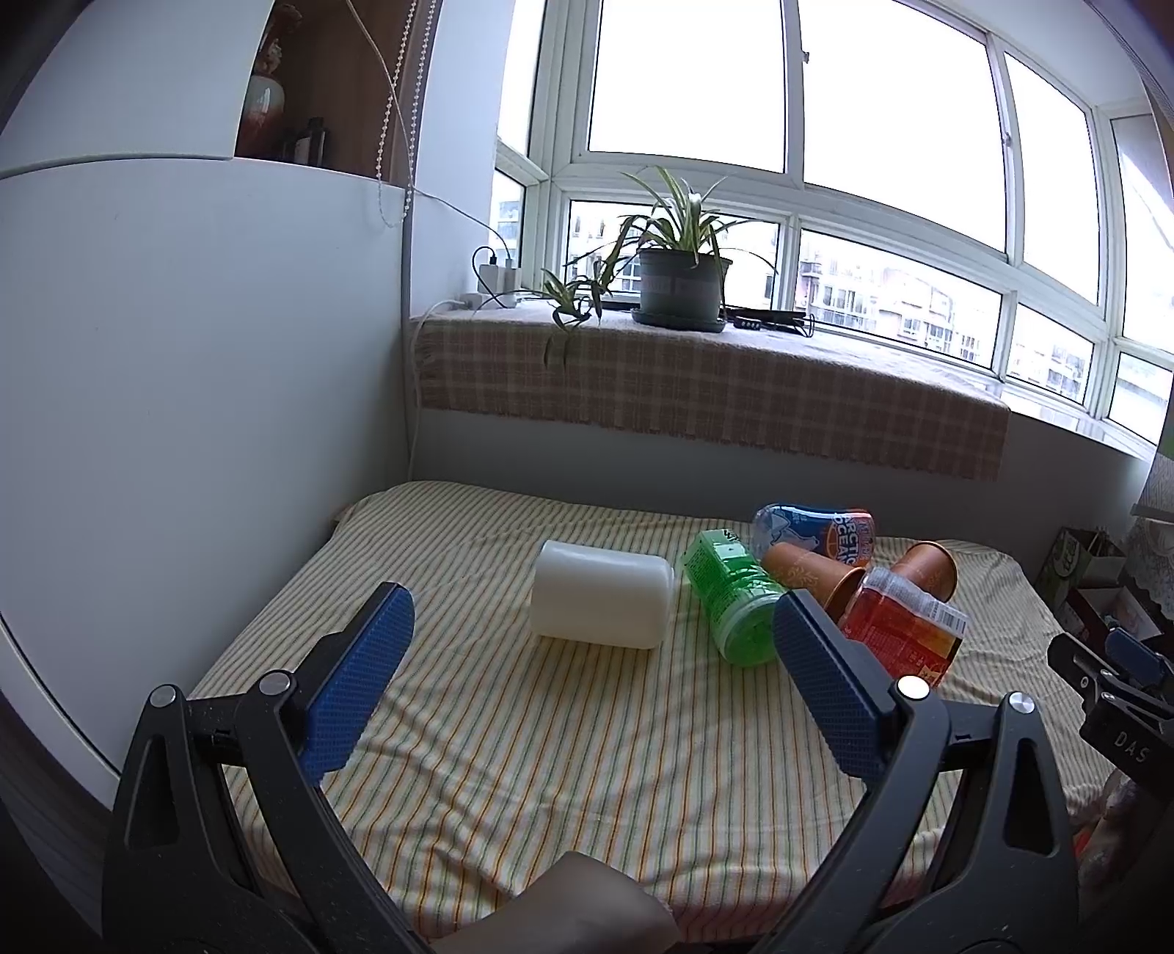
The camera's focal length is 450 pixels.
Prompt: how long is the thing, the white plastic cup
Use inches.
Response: 3.9 in

